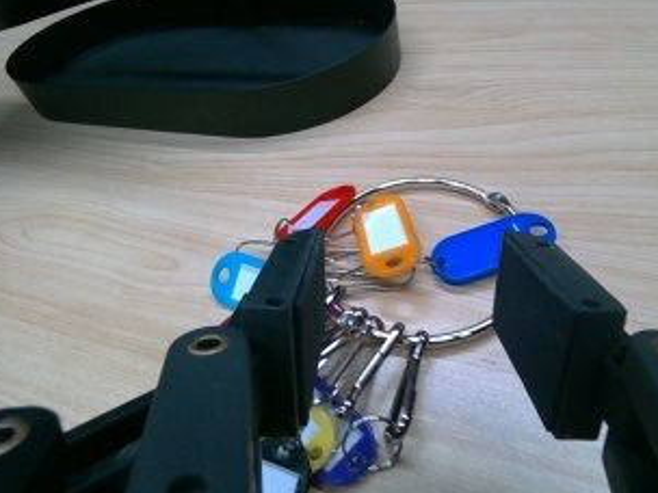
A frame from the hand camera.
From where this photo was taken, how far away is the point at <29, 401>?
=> 18.2 cm
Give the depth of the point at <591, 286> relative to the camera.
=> 7.5 cm
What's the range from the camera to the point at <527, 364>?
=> 8.7 cm
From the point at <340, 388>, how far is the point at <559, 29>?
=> 27.6 cm
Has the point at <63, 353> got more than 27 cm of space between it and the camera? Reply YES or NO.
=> NO
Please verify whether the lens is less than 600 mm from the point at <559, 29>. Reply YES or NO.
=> YES
